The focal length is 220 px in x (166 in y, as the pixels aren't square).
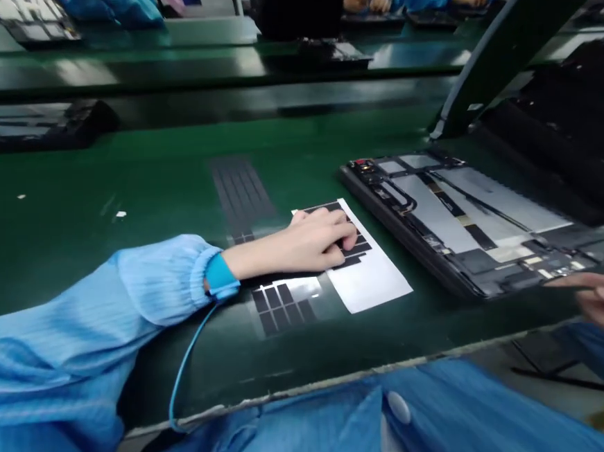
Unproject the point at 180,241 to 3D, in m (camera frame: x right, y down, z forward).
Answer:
(-0.109, 0.018, 0.196)

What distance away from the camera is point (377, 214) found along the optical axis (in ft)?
0.81

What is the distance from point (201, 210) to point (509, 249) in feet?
1.07

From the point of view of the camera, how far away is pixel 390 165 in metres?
0.28

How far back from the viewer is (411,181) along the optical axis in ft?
0.85

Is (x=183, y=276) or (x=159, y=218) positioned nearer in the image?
(x=183, y=276)

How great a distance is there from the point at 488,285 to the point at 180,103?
120.5 centimetres

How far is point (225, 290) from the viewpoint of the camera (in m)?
0.18

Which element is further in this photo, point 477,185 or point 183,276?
point 477,185

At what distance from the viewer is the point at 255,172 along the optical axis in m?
0.32

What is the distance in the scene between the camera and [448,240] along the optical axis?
0.634 feet

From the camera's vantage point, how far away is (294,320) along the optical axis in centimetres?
20.6

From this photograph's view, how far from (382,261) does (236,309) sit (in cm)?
16.2

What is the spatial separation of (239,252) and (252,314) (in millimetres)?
83

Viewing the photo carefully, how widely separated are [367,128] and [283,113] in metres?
0.40

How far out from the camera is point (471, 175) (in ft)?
0.86

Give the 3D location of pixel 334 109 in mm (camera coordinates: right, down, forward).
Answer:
(149, -704, 951)

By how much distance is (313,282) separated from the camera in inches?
8.91

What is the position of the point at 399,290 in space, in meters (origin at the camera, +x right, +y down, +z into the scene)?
(0.098, 0.086, 0.221)

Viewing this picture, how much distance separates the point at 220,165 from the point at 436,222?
1.002ft
